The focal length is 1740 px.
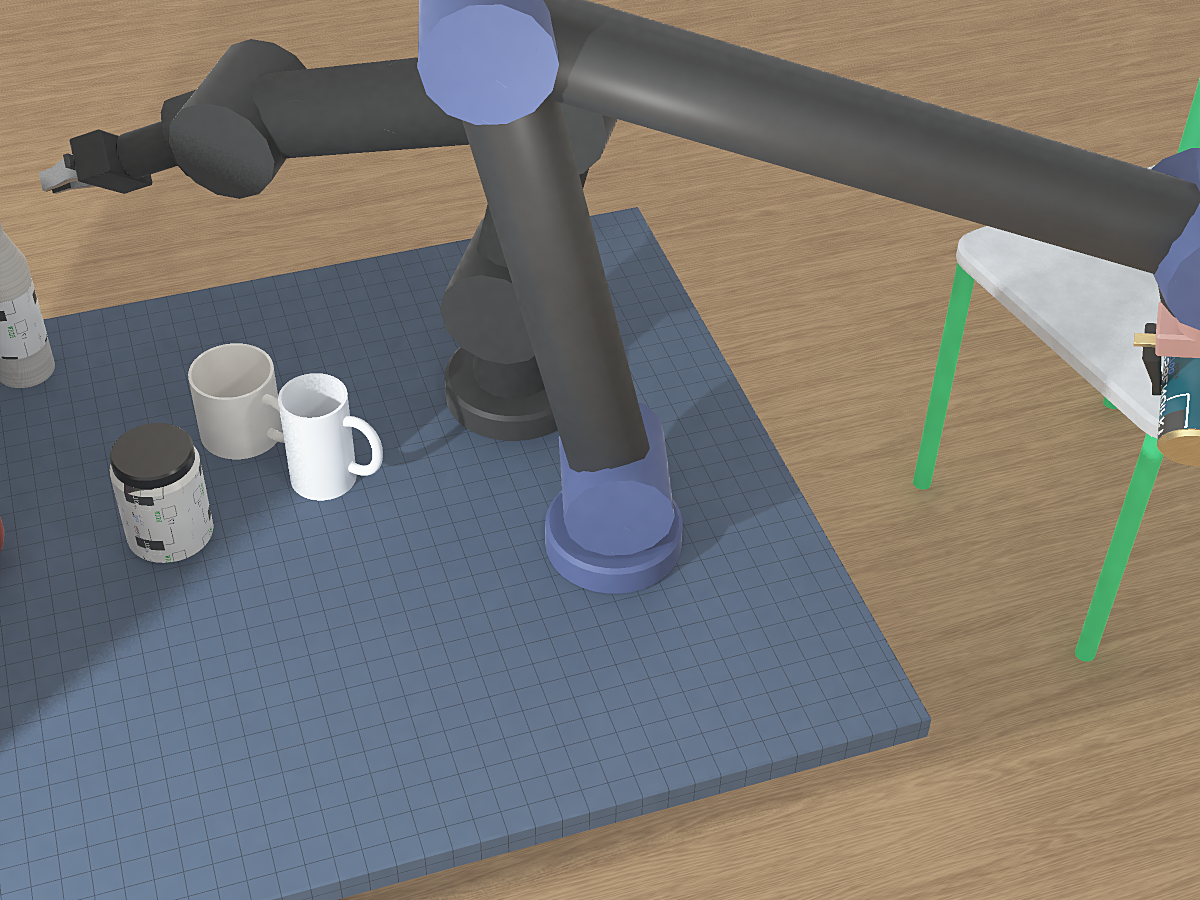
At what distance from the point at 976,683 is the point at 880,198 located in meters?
1.11

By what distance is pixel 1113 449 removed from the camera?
273.7 cm

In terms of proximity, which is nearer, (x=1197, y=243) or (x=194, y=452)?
(x=1197, y=243)

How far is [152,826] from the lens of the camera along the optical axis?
4.753 ft

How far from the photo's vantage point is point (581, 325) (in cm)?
143.7

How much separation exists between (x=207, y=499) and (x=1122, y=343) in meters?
1.19

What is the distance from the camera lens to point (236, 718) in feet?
5.01

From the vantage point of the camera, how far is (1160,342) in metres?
1.49

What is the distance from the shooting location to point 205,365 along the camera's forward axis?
1.75 meters

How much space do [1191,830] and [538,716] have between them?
3.630ft

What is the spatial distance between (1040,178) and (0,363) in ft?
3.54

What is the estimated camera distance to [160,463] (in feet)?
5.21

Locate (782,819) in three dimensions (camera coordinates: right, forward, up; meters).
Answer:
(0.235, 2.242, -0.475)

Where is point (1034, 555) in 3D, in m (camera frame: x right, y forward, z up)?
(0.642, 2.575, -0.156)

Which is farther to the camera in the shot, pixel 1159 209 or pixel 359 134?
pixel 359 134

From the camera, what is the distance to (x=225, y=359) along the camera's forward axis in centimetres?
176.6

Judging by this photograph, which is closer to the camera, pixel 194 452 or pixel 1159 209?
pixel 1159 209
